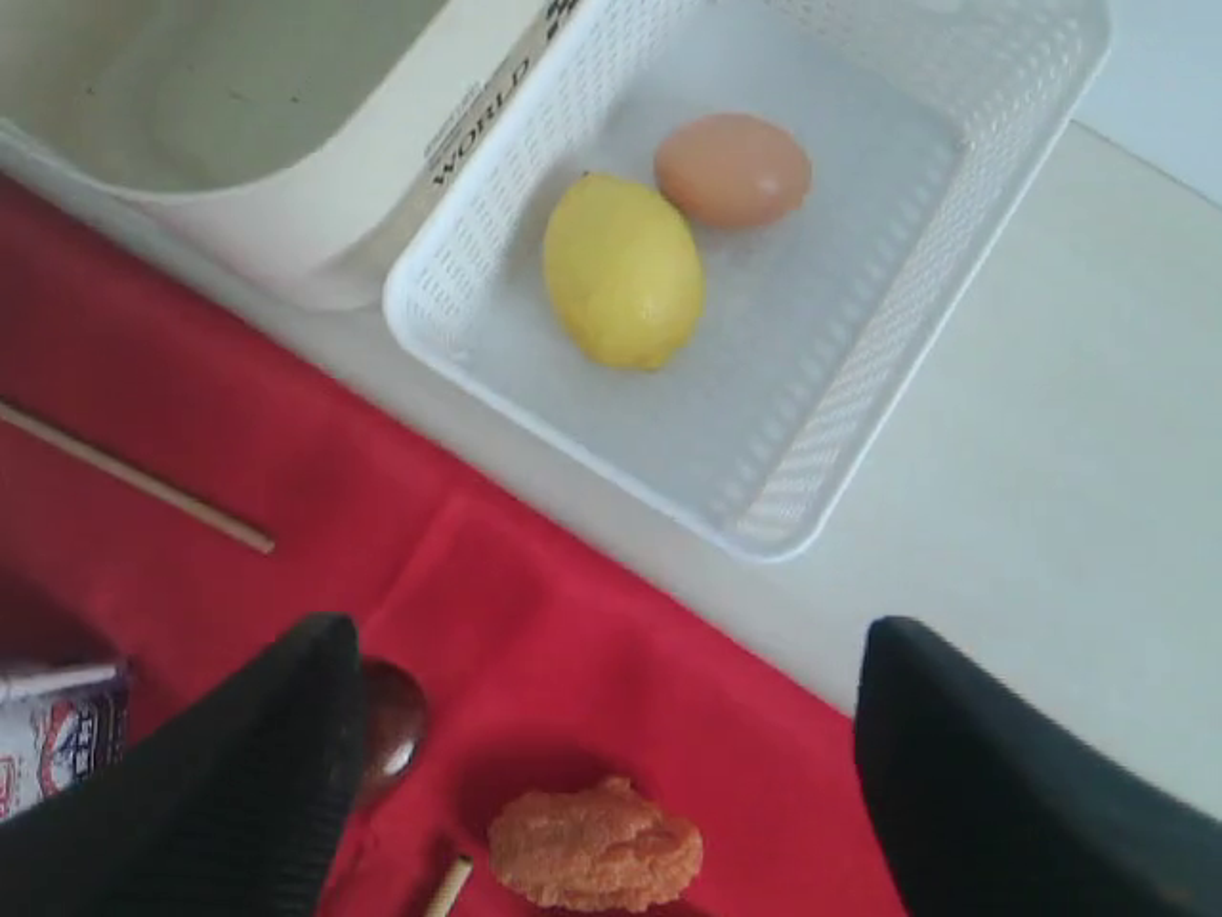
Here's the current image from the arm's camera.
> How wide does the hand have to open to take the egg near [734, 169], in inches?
approximately 2.2 inches
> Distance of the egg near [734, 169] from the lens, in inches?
approximately 13.2 inches
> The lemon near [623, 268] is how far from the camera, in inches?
approximately 12.4 inches
